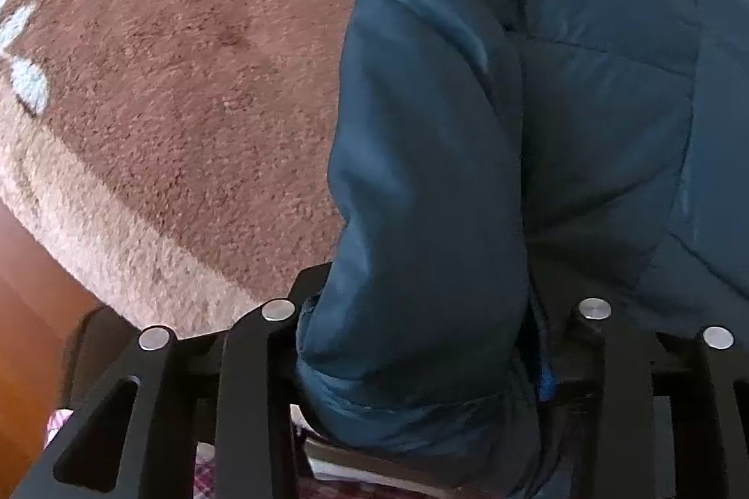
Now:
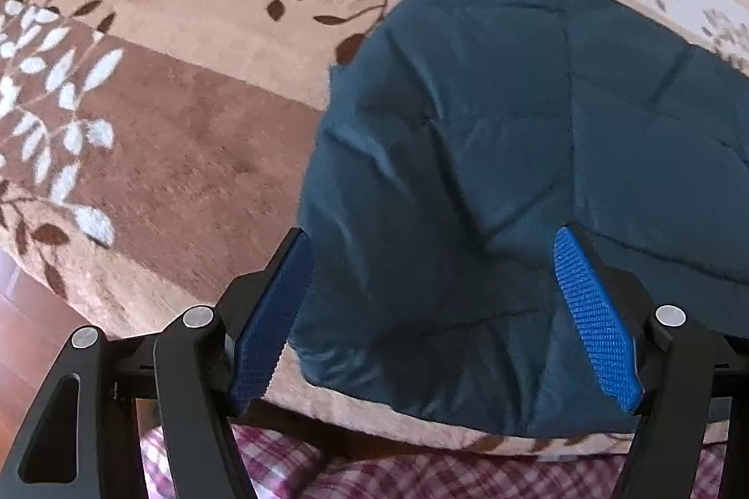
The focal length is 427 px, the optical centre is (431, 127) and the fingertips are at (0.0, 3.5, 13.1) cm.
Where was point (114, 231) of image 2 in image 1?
[48, 96]
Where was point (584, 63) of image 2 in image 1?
[709, 17]
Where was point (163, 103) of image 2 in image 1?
out of view
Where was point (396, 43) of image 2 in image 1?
out of view
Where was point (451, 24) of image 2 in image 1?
out of view
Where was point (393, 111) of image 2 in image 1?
out of view
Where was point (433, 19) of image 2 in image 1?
out of view
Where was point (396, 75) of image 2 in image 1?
out of view
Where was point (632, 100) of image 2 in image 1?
out of view
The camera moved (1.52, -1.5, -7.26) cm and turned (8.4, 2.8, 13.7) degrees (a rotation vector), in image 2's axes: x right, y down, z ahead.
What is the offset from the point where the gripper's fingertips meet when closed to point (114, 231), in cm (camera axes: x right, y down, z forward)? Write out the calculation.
Match in image 1: (48, 96)
Lens distortion: too large to triangulate
Depth by eye ≈ 18.8 cm
Right of the camera ≈ -18.0 cm
Down from the camera ≈ 6.0 cm
From the fingertips = (right, down, depth) − fingertips = (-18.0, 6.0, 18.8) − (0.0, 3.5, 13.1) = (-18.0, 2.5, 5.7) cm
Would closing now pinch that exact spot? no
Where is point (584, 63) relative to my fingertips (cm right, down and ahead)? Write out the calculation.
Match in image 1: (709, 17)
Lens distortion: too large to triangulate
Depth by eye ≈ 24.7 cm
Right of the camera ≈ 9.4 cm
Down from the camera ≈ -3.9 cm
From the fingertips = (right, down, depth) − fingertips = (9.4, -3.9, 24.7) − (0.0, 3.5, 13.1) = (9.4, -7.4, 11.6) cm
Would closing now pinch that exact spot? no
